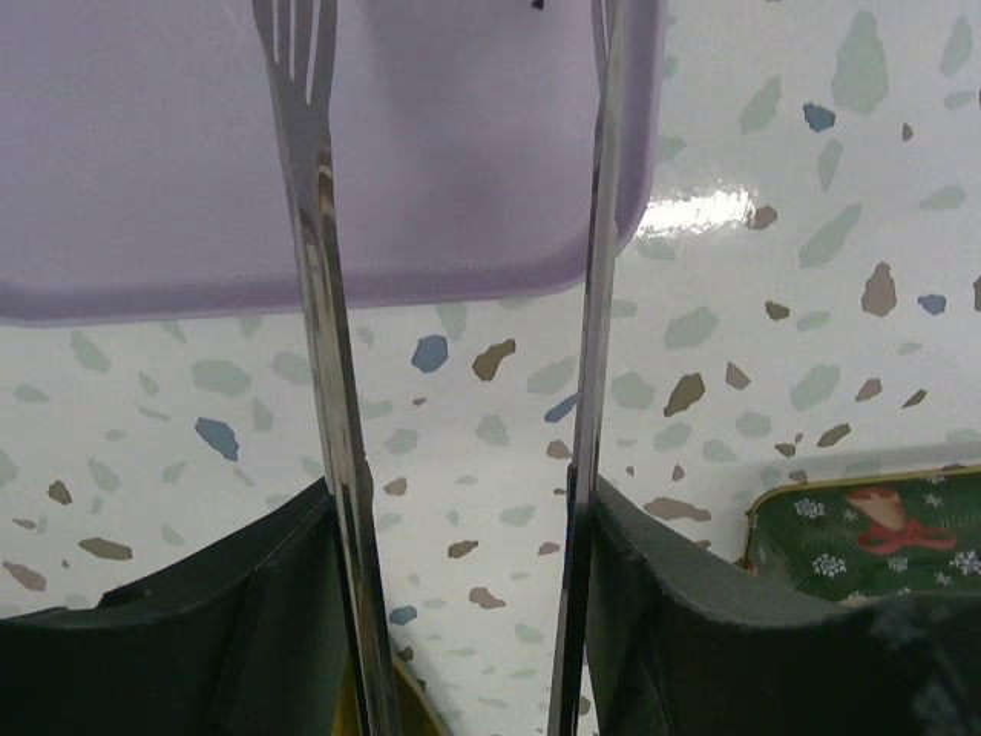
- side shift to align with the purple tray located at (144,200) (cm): 9.6 to the left
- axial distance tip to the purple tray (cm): 7.5
